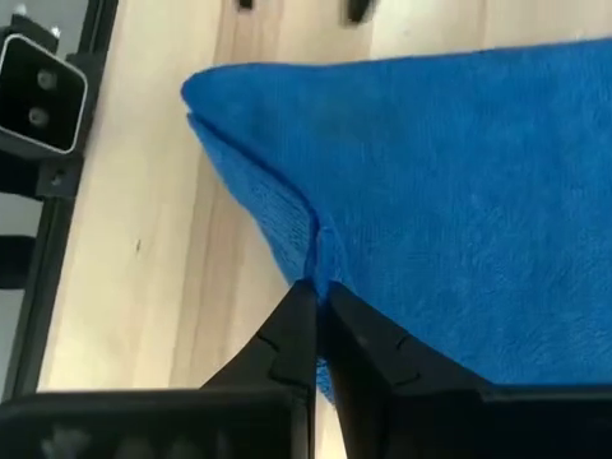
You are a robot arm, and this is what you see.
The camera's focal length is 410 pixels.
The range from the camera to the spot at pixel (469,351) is 152mm.
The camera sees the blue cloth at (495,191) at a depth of 158mm.
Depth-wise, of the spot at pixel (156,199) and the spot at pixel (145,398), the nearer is the spot at pixel (145,398).
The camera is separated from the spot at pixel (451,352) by 153mm.
